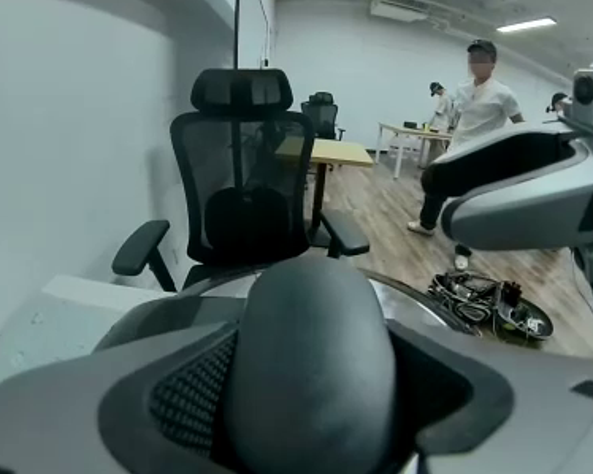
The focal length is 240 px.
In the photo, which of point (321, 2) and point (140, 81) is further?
point (321, 2)

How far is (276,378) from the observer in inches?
3.40

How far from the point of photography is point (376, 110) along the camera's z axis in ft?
12.864

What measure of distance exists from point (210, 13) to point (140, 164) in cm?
80.1

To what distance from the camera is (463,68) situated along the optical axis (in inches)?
137.45

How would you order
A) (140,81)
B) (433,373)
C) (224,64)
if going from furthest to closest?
(224,64) → (140,81) → (433,373)

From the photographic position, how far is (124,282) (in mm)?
689

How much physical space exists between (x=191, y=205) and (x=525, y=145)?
0.907 metres

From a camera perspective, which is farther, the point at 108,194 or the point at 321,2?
the point at 321,2

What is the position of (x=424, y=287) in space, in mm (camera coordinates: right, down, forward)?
(833, 352, 1454)

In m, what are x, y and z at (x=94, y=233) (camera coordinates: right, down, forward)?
(-0.551, 0.006, 0.552)

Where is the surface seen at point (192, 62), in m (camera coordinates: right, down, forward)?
(-0.558, -0.889, 1.001)

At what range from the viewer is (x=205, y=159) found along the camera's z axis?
0.801 m

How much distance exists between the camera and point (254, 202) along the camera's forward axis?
878 millimetres

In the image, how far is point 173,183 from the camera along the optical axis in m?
1.007

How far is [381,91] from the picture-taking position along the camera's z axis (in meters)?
3.780

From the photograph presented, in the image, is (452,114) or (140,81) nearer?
(140,81)

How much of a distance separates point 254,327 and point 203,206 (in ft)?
2.716

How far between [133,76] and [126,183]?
0.362 metres

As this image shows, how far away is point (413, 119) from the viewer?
3.952 metres

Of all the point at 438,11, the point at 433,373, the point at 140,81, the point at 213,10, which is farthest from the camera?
the point at 438,11

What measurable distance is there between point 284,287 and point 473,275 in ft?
5.645

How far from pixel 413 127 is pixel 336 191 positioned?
187.8 cm
